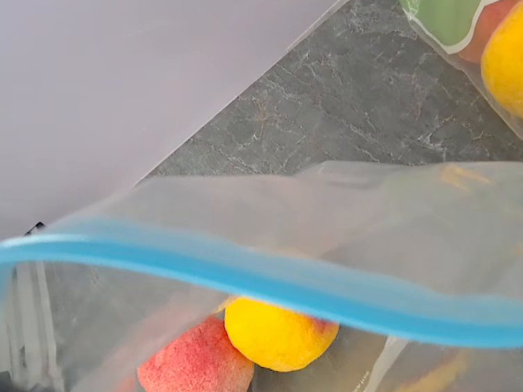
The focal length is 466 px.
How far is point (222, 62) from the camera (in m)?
0.54
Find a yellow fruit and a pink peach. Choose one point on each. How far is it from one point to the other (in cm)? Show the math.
Yellow fruit: pixel (279, 334), depth ≈ 27.4 cm
Pink peach: pixel (196, 372), depth ≈ 29.8 cm
Offset in the image plane ≈ 5.9 cm
Depth offset = 29.8 - 27.4 = 2.4 cm
Total distance = √(offset in the image plane² + depth offset²) = √(5.9² + 2.4²) = 6.4 cm
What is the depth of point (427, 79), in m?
0.41
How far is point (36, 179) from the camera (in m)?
0.54
